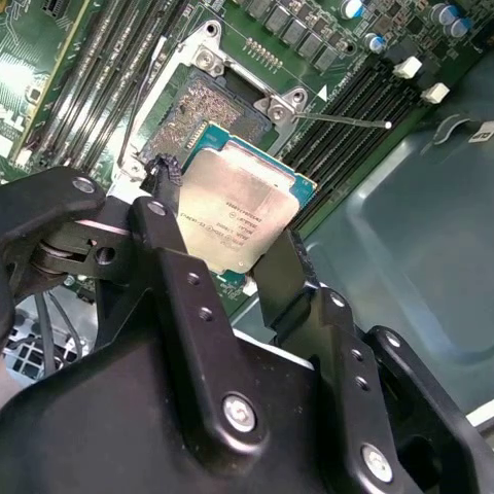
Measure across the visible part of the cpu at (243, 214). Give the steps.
Physical size ~ 4.3 cm
Edge pixels: (183, 177), (277, 235)
Apparent size = sqrt((277 - 183)**2 + (235 - 177)**2) = 110 px
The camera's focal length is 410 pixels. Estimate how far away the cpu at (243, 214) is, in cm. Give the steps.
Distance = focal length * physical size / apparent size = 410 * 4.3 / 110 = 16.0 cm
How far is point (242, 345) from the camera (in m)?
0.089
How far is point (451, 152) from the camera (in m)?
0.197
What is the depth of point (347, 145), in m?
0.225
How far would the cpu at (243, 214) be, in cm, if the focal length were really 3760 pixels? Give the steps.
Distance = focal length * physical size / apparent size = 3760 * 4.3 / 110 = 147.0 cm
